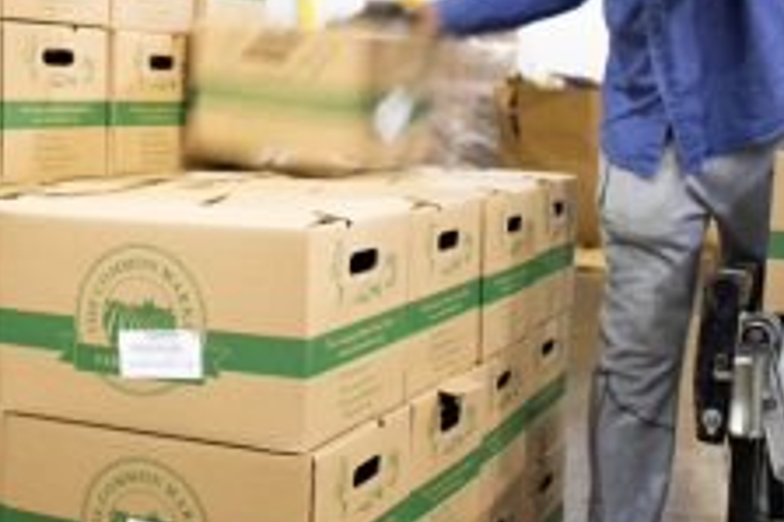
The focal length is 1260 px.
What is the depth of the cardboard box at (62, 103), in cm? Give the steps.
Opposite edges: (53, 23), (53, 183)
Real size ≈ 26.3 cm
Size in pixels = 183 - 23 = 160 px
Distance = focal length × real size / size in pixels = 1260 × 26.3 / 160 = 207.1 cm
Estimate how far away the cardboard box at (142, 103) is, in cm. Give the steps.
Opposite edges: (148, 32), (144, 176)
Real size ≈ 26.5 cm
Size in pixels = √((148 - 144)² + (176 - 32)²) = 144 px
Distance = focal length × real size / size in pixels = 1260 × 26.5 / 144 = 231.9 cm
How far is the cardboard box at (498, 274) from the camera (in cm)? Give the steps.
Opposite edges: (422, 170), (494, 356)
Real size ≈ 33.6 cm
Size in pixels = √((494 - 422)² + (356 - 170)²) = 199 px
Distance = focal length × real size / size in pixels = 1260 × 33.6 / 199 = 212.7 cm
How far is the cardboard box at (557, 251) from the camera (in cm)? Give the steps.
Opposite edges: (553, 173), (569, 310)
Real size ≈ 26.2 cm
Size in pixels = √((569 - 553)² + (310 - 173)²) = 138 px
Distance = focal length × real size / size in pixels = 1260 × 26.2 / 138 = 239.2 cm
